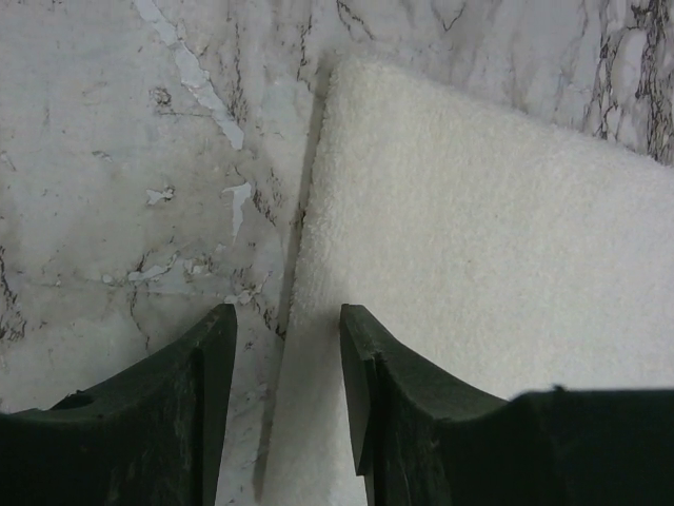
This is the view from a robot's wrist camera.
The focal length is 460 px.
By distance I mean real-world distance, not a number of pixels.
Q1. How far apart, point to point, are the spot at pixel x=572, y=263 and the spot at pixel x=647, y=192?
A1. Around 5.8 centimetres

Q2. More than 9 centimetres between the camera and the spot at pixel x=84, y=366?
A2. Yes

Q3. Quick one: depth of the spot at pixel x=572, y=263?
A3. Around 20.7 centimetres

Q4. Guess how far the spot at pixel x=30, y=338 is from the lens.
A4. Around 12.5 centimetres

